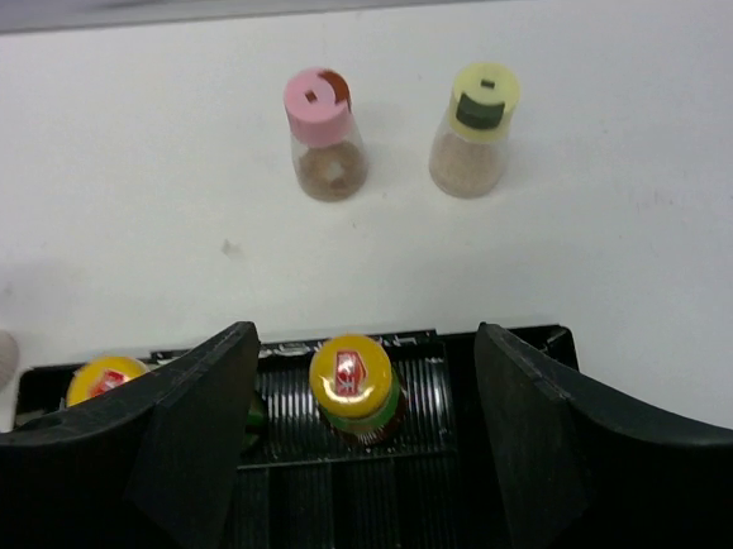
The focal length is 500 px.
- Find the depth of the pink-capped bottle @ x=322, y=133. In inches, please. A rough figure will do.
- 14 inches.
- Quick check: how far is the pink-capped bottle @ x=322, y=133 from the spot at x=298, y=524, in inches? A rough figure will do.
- 11 inches.
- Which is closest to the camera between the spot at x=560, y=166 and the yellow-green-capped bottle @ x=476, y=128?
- The yellow-green-capped bottle @ x=476, y=128.
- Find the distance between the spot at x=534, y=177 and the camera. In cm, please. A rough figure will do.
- 44 centimeters.
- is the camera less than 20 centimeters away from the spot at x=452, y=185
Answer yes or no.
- No.
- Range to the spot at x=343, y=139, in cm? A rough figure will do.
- 37 centimeters.
